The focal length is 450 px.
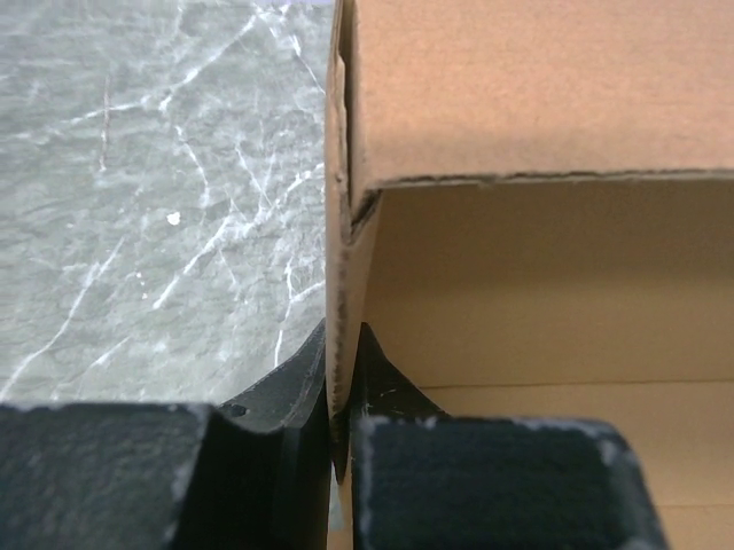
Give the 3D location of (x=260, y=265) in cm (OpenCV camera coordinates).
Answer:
(-7.0, -0.9, 30.3)

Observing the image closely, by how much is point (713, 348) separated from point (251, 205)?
0.951 ft

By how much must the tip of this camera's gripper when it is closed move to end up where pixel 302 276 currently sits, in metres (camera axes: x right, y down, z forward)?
(-0.037, -0.018, 0.154)

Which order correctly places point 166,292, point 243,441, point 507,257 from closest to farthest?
point 243,441 → point 507,257 → point 166,292

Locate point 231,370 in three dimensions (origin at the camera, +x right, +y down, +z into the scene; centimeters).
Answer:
(-7.9, 5.5, 26.4)

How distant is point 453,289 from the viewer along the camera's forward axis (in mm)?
181

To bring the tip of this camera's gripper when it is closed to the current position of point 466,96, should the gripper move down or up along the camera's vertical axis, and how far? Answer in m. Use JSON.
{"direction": "up", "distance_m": 0.044}

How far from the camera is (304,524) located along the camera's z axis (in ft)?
0.23

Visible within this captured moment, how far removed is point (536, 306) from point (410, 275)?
0.196 ft

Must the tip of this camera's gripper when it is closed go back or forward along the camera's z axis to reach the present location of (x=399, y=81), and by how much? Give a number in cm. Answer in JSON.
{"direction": "back", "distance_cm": 8.2}

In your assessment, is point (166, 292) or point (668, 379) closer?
point (668, 379)

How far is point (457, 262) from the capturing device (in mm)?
171

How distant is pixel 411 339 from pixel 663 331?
11.9 centimetres

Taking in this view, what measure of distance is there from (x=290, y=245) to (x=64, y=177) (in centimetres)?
16.4

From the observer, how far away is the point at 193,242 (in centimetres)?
30.2

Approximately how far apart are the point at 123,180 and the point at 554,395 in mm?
314

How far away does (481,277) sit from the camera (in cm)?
17.7

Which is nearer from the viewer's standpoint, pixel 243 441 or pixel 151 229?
pixel 243 441

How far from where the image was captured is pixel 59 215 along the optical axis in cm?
29.4

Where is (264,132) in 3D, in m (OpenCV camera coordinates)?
(-0.082, -0.119, 0.364)

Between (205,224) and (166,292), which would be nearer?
(166,292)

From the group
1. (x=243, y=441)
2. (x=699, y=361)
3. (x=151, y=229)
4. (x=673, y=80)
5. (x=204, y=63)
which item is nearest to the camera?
(x=243, y=441)

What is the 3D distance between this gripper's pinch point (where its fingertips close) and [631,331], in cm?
14.2

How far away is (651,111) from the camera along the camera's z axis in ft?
0.22

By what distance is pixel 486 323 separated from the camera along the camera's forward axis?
198mm

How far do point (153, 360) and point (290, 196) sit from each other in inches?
5.90

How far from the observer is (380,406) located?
0.08m
